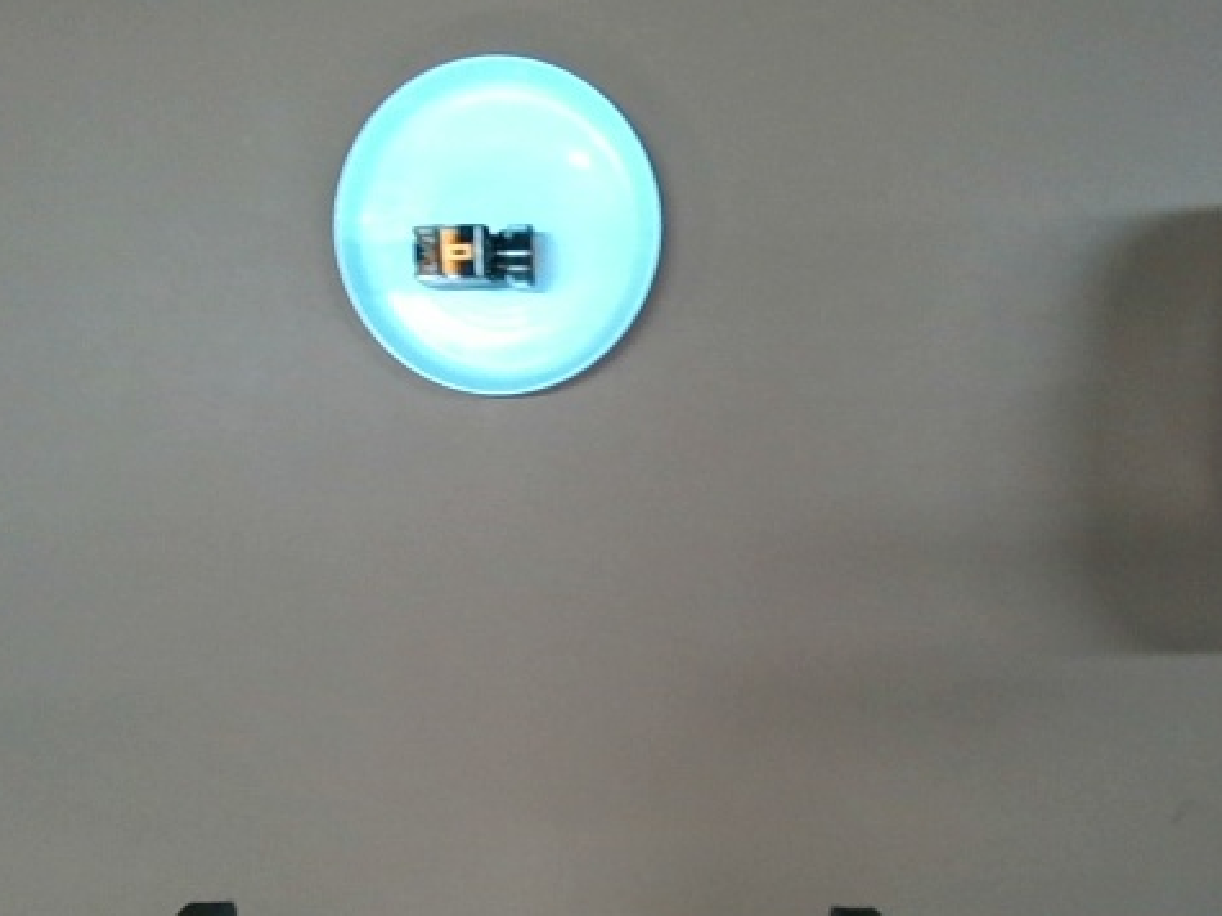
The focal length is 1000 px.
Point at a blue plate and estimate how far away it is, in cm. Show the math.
Location: (490, 137)
Endpoints: (497, 57), (497, 394)
Apparent span = 394 - 57 = 337 px
Real span: about 18.6 cm
Depth = focal length * real span / apparent span = 1000 * 18.6 / 337 = 55.2 cm
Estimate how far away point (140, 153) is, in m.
0.584
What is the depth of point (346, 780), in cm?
64.2
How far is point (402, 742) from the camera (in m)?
0.636
